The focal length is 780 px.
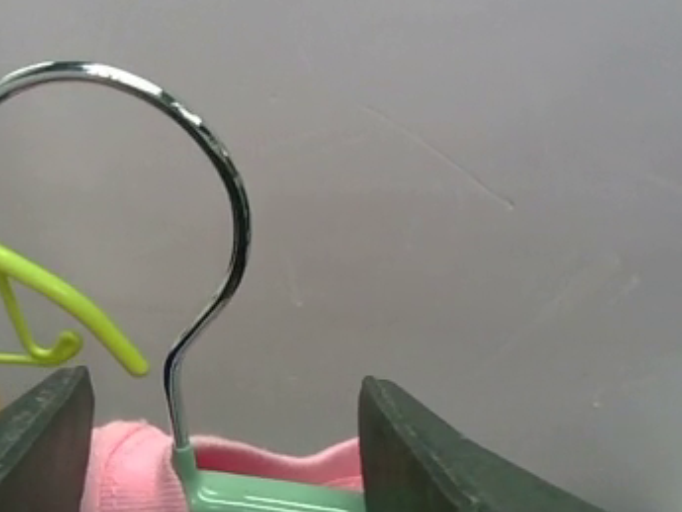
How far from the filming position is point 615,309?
21.70 inches

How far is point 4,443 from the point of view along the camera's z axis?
0.316 ft

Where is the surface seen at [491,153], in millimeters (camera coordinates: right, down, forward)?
(92, -63, 505)

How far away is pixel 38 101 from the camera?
1.817 ft

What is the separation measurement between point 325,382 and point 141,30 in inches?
12.40

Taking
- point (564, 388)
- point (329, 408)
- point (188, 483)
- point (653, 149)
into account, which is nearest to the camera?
point (188, 483)

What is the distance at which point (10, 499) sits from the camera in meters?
0.09

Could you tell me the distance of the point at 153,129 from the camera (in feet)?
1.79

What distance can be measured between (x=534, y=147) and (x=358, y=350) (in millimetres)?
215

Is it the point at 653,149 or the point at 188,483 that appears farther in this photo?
the point at 653,149

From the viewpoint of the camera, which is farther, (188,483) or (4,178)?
(4,178)

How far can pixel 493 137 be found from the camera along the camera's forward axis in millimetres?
498

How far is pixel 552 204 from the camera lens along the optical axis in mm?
517

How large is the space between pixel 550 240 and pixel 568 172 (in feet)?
0.16

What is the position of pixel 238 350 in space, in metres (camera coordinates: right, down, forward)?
(-0.088, 0.081, 0.653)

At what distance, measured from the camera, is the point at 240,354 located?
25.75 inches

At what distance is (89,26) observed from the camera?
0.51 m

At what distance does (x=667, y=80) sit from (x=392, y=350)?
0.27m

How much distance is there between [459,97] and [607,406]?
0.27 metres

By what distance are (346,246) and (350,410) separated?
166 millimetres

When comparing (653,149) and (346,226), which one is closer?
(653,149)

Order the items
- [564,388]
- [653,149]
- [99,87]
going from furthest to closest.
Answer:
[564,388], [99,87], [653,149]

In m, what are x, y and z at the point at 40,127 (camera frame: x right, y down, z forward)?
(-0.226, -0.097, 0.566)
